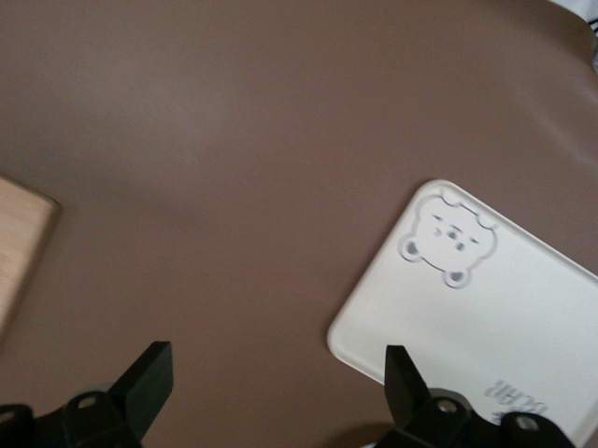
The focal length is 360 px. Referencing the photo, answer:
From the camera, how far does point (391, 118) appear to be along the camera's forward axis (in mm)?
450

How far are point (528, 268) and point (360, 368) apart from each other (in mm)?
256

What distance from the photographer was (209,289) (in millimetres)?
464

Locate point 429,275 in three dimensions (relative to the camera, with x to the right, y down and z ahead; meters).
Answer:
(0.164, 0.062, 0.467)

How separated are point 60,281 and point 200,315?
18.2 cm

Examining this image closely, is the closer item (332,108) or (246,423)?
(332,108)

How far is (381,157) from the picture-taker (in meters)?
0.45

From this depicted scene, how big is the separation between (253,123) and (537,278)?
1.373 ft

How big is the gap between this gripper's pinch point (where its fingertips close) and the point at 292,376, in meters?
0.34

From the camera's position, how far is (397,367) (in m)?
0.13

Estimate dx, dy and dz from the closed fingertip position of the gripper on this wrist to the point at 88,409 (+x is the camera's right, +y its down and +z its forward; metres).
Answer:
(-0.051, -0.010, -0.062)

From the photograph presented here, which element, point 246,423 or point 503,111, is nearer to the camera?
point 503,111

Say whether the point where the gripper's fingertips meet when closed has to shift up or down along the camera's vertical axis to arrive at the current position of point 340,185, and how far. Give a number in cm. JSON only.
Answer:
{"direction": "up", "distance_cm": 11.6}

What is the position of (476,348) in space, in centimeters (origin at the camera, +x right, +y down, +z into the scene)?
(23.1, 16.0, 47.7)

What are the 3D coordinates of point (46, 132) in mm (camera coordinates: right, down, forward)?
(-313, -118, 439)

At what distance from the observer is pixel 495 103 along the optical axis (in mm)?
451

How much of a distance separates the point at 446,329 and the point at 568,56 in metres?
0.38

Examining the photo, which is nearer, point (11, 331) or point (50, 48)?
point (50, 48)

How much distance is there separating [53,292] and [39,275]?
0.03 metres

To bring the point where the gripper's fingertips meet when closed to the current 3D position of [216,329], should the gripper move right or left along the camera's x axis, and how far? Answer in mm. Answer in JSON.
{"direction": "left", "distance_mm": 101}

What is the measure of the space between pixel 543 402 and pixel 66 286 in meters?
0.65

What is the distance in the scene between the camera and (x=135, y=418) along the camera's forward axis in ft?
0.39

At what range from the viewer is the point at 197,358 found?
47.2cm

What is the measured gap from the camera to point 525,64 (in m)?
0.45

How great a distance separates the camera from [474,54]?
0.44 meters
